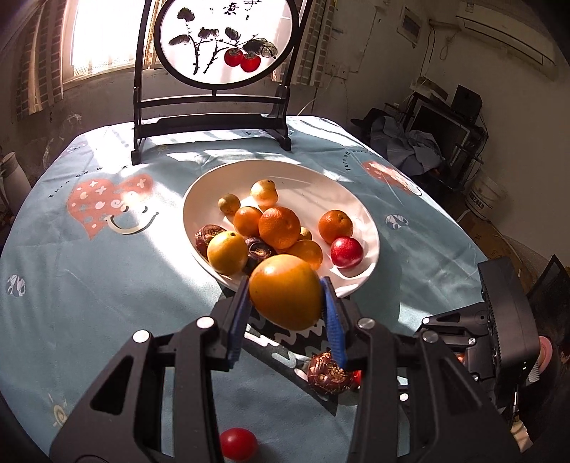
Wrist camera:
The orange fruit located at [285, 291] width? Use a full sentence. The breadth of the orange fruit located at [285, 291] is about 0.036 meters.
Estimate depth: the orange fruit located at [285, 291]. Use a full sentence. The picture puts the orange fruit located at [285, 291] at a depth of 0.097 meters.
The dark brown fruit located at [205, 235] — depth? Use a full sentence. The distance from the camera to the dark brown fruit located at [205, 235] is 0.212 meters.
